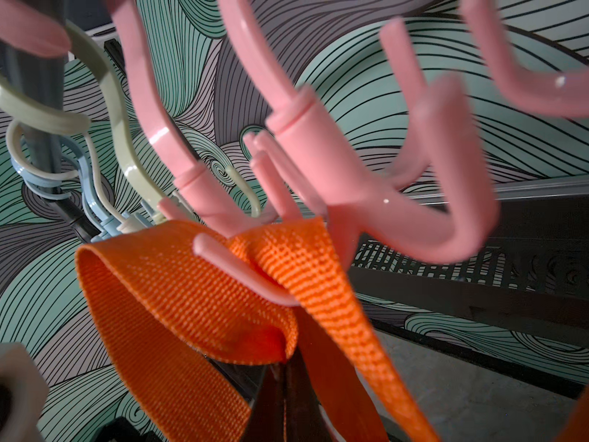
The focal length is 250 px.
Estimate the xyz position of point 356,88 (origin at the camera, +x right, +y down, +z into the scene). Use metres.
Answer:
(0.091, -0.181, 0.367)

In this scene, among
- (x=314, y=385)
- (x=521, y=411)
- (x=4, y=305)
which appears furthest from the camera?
(x=4, y=305)

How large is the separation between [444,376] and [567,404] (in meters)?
0.177

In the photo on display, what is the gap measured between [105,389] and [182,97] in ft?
2.409

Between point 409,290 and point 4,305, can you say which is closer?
point 409,290

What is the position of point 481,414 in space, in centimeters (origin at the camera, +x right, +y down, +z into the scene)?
(34.6, 33.5, 48.3)

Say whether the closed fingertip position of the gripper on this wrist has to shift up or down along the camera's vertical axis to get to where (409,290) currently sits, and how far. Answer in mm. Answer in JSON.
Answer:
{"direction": "down", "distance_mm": 32}

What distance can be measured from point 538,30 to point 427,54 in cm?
9.2

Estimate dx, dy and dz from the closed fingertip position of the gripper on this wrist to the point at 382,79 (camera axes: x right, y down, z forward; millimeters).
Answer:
(122, -229, 244)

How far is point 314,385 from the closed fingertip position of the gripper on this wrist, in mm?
14

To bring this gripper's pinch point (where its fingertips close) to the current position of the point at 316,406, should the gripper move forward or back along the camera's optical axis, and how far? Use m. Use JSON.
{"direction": "back", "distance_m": 0.029}

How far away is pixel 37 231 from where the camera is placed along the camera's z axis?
53.3cm

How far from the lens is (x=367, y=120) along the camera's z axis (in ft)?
1.285

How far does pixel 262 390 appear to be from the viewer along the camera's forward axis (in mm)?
71

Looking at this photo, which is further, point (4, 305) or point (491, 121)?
point (4, 305)

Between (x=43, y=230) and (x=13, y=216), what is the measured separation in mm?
57

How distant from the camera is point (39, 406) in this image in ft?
0.304

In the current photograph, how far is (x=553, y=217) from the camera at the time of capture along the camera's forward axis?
0.967 ft

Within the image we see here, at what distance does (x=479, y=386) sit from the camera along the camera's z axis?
0.514m

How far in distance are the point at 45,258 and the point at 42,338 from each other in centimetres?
17.2

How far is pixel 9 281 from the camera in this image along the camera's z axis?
0.504 metres

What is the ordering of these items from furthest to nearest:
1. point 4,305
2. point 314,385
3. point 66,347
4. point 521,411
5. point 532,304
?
point 66,347
point 4,305
point 521,411
point 532,304
point 314,385

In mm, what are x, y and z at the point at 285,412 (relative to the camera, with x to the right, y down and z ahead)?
(-3, 49, 68)

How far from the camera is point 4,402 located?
0.268 ft

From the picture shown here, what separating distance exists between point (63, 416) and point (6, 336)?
0.224 metres

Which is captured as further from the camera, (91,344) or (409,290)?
(91,344)

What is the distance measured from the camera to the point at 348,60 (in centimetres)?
34.8
